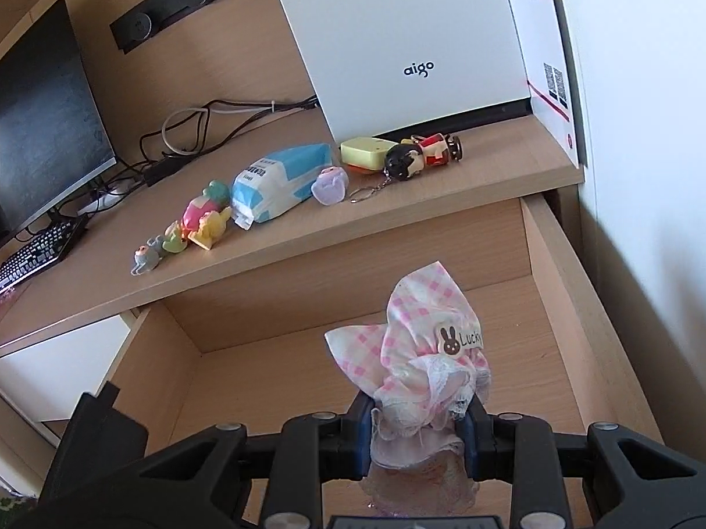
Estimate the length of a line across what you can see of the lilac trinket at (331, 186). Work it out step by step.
True size ≈ 3.5 cm
Edge pixels: (320, 203), (343, 169)
Apparent size = √((343 - 320)² + (203 - 169)²) = 41 px
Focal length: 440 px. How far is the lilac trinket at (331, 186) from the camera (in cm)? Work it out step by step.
Depth = focal length · true size / apparent size = 440 · 3.5 / 41 = 37.6 cm
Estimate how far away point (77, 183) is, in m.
0.726
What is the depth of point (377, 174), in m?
0.383
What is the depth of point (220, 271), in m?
0.361
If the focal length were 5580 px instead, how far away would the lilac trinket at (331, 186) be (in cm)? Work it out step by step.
Depth = focal length · true size / apparent size = 5580 · 3.5 / 41 = 476.3 cm
